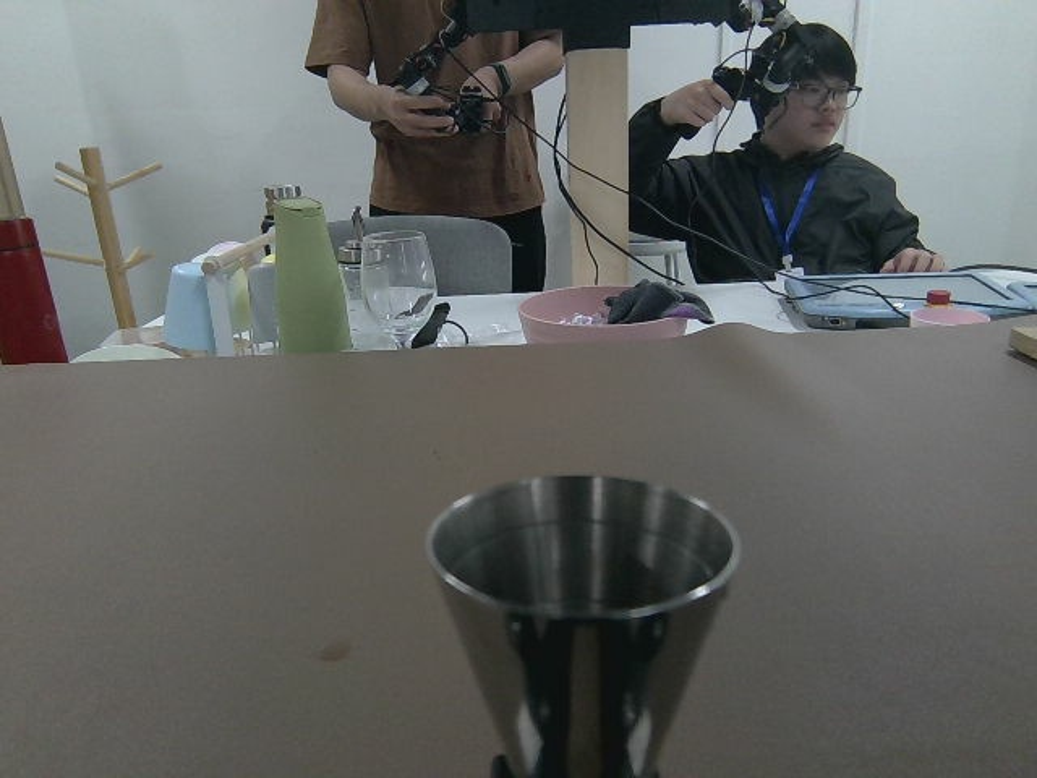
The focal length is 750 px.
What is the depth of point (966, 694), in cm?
26.5
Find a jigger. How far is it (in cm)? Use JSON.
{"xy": [580, 582], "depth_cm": 14.6}
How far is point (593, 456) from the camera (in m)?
0.463
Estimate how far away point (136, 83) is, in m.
2.372
